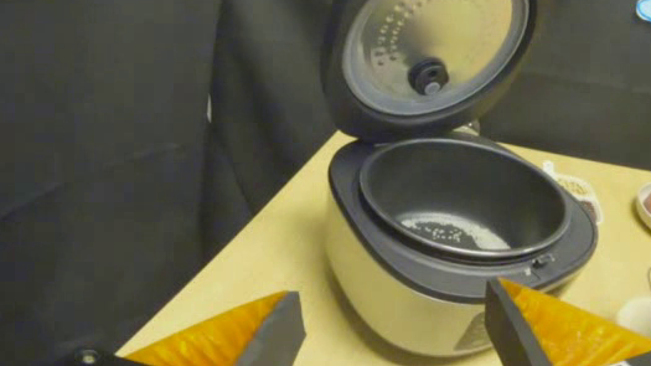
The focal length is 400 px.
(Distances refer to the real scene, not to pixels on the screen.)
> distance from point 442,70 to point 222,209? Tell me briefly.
Best guess: 897 mm.
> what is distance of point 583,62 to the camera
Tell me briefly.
It's 684 mm away.
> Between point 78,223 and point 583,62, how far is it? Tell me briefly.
Around 1132 mm, point to point.
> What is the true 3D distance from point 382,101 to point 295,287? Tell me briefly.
266 mm or so.
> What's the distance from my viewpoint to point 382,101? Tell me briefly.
The camera is 411 mm from point 382,101.
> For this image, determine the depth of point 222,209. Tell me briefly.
That's 1153 mm.
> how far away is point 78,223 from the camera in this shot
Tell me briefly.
It's roughly 698 mm from the lens.
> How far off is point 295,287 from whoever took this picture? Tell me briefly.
It's about 464 mm away.
